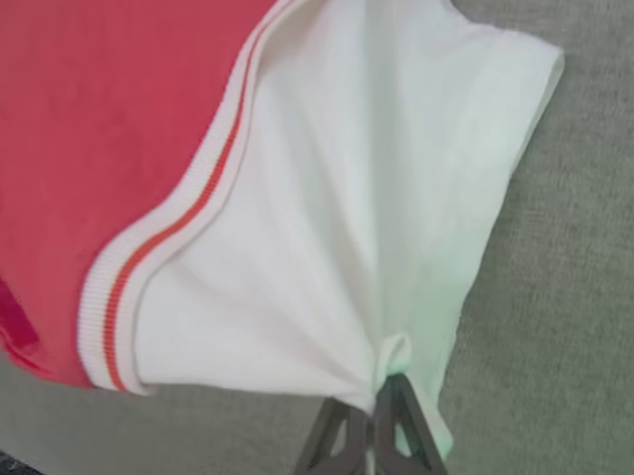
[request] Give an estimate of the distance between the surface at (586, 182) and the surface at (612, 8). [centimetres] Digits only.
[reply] 4.6
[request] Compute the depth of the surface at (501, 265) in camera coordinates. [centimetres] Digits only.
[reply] 15.4
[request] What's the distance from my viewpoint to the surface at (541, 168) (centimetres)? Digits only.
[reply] 14.9
